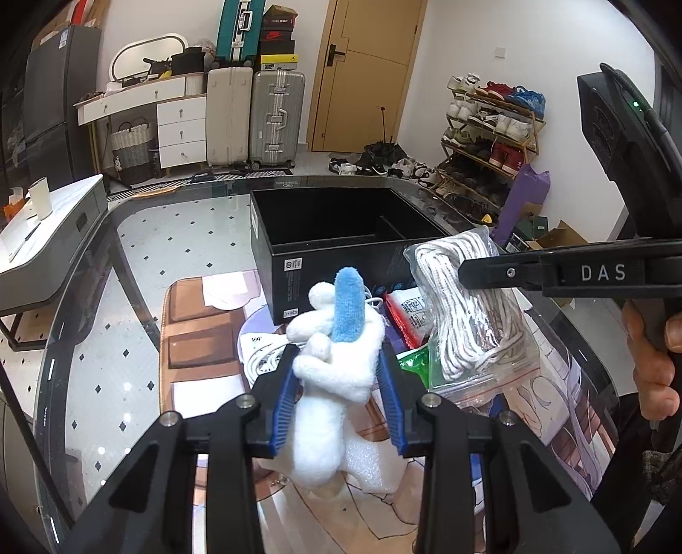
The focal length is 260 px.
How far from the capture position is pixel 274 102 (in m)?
1.354

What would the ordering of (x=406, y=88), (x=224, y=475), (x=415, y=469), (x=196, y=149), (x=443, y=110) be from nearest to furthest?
(x=224, y=475) < (x=415, y=469) < (x=196, y=149) < (x=443, y=110) < (x=406, y=88)

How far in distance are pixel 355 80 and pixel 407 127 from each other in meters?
0.682

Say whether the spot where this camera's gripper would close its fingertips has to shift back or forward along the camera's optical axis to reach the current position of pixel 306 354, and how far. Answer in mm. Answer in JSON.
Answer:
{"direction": "back", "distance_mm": 36}

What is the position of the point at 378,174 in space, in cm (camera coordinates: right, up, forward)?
(27.3, 76.1, 171.1)

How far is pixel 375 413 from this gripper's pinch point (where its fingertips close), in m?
0.077

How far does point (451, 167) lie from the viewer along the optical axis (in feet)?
5.276

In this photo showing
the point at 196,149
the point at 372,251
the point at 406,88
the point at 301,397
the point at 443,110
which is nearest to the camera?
the point at 301,397

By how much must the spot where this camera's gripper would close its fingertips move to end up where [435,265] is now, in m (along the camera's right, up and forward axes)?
(0.063, 0.046, 0.033)

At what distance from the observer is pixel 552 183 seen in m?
1.077

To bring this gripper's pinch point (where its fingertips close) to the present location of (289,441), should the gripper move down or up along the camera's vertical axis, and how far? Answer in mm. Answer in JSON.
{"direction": "down", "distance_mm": 25}

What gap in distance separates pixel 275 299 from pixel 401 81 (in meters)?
2.620

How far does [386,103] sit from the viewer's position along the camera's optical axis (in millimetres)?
2017

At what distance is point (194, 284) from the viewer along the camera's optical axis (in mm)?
233

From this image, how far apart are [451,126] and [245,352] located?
1.976 meters

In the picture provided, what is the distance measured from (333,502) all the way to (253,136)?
1847 mm

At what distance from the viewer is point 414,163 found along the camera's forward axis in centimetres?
200.2

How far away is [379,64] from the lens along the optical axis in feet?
5.609

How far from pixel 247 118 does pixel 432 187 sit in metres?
1.433

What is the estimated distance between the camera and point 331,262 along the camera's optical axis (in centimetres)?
19.4

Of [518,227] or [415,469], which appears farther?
[518,227]

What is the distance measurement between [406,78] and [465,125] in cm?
94.6

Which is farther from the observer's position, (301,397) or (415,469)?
(415,469)

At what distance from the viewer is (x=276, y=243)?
0.295 m

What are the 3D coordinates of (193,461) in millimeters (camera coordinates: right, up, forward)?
(-44, -54, 56)

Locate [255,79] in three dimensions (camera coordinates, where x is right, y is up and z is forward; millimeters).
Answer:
(-525, 1282, 1212)

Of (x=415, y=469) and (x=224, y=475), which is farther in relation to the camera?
(x=415, y=469)
